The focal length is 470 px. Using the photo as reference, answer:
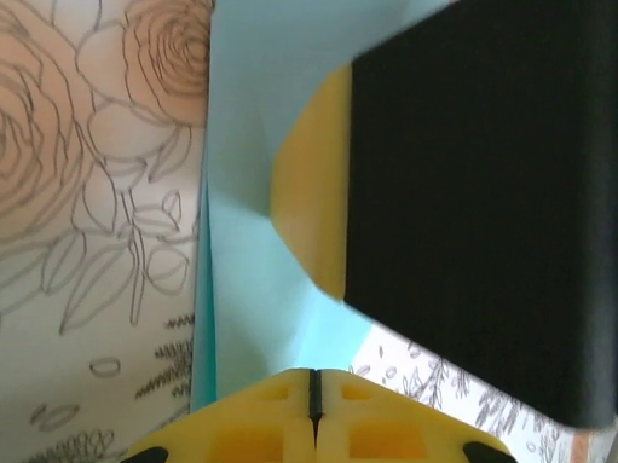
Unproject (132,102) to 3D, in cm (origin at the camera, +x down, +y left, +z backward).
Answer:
(-2.4, 3.3, -8.6)

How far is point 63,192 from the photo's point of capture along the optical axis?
0.078m

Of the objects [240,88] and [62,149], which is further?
[240,88]

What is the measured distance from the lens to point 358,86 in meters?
0.069

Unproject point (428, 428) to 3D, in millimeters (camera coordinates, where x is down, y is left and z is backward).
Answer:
(28, -17, -68)

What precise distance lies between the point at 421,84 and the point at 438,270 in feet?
0.082

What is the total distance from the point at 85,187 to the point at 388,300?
0.055 metres

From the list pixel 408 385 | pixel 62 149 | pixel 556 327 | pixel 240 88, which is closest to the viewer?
pixel 556 327

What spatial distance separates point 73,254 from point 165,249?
0.056 ft

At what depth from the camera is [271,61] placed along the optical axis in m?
0.109

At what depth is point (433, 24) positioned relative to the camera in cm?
6.1

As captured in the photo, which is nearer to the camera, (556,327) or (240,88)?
(556,327)

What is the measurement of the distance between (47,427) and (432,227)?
0.230 ft

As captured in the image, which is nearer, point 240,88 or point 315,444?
point 315,444

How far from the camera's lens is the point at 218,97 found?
0.324 feet

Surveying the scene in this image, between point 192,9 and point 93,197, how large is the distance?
0.043m

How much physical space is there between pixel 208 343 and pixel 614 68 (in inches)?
3.32

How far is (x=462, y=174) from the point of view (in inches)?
2.32

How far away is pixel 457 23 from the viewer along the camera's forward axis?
5.9 cm

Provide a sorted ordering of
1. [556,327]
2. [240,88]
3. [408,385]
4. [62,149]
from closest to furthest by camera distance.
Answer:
[556,327] < [62,149] < [240,88] < [408,385]

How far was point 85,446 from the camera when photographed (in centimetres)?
8.3

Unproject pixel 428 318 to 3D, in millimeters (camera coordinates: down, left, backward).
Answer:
(11, -16, -62)

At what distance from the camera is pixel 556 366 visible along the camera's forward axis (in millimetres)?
53
